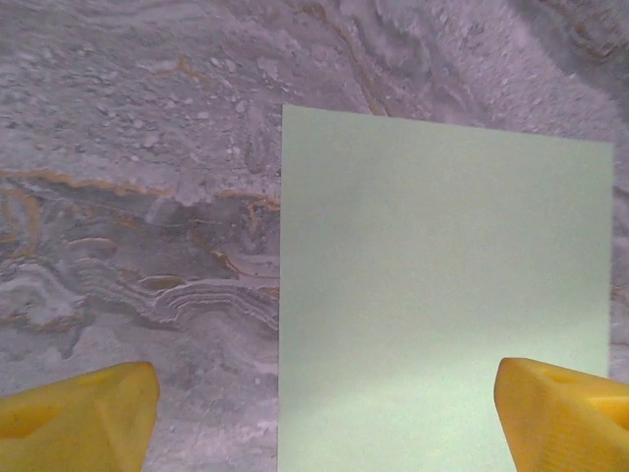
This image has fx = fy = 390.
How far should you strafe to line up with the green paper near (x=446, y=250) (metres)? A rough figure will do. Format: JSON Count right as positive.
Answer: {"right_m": 0.06}
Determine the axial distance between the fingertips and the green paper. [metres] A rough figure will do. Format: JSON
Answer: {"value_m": 0.10}
